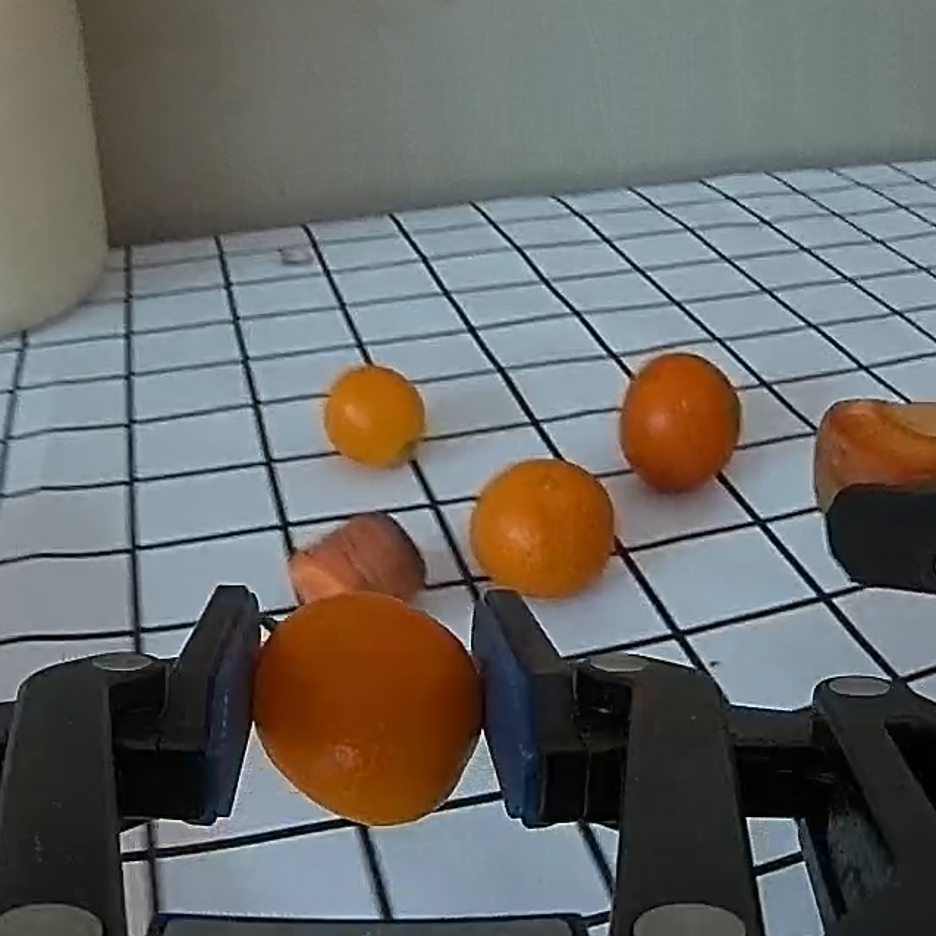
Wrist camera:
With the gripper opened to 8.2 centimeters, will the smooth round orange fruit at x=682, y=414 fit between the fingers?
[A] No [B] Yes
[B] Yes

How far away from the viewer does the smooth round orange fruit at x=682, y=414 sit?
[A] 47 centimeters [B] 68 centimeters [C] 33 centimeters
[C] 33 centimeters

